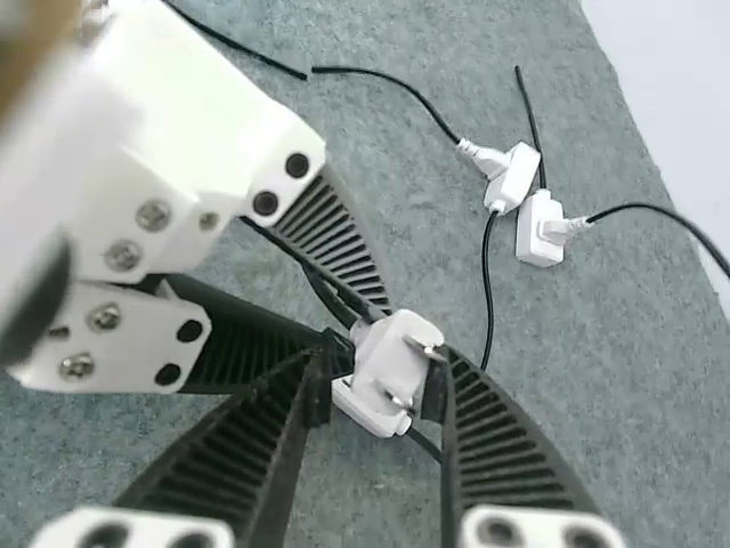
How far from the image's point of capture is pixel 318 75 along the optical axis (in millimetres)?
365

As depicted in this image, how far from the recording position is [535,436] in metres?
0.095

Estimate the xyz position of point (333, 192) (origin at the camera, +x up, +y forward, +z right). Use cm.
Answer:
(2.1, 13.3, -1.1)

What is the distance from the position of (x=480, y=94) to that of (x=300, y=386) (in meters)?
0.371

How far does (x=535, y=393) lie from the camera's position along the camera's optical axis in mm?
357

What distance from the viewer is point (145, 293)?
10.5cm

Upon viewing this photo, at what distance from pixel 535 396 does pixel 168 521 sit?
1.050ft

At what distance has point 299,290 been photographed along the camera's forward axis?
31.2 cm

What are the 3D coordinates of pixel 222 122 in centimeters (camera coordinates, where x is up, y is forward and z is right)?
(2.9, 9.9, -2.9)

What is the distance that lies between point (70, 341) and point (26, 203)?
0.030 metres

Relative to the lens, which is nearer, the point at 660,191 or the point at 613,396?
the point at 613,396

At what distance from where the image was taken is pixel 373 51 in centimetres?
39.1

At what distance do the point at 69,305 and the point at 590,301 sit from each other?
0.382 m

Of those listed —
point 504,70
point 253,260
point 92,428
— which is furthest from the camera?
point 504,70

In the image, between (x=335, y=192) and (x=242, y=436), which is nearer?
(x=242, y=436)

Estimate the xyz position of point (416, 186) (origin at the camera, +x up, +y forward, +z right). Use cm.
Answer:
(6.3, 36.9, 2.9)

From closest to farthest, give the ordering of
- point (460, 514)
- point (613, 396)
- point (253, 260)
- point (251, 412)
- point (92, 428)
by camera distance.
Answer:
point (460, 514) < point (251, 412) < point (92, 428) < point (253, 260) < point (613, 396)

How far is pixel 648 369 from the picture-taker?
0.405 meters

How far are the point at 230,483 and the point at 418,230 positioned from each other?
0.943ft

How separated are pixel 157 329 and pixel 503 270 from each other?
0.993 feet

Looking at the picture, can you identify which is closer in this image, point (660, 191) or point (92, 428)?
point (92, 428)

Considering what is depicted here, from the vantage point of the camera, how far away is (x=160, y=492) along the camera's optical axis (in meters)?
0.079

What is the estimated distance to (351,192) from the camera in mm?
347
